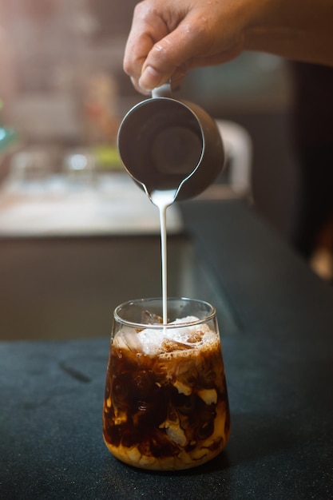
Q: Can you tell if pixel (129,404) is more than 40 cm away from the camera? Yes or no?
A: Yes.
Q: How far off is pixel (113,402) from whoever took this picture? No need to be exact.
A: 68 cm.
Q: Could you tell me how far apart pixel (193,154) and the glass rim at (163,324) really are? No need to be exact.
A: It's about 18 cm.
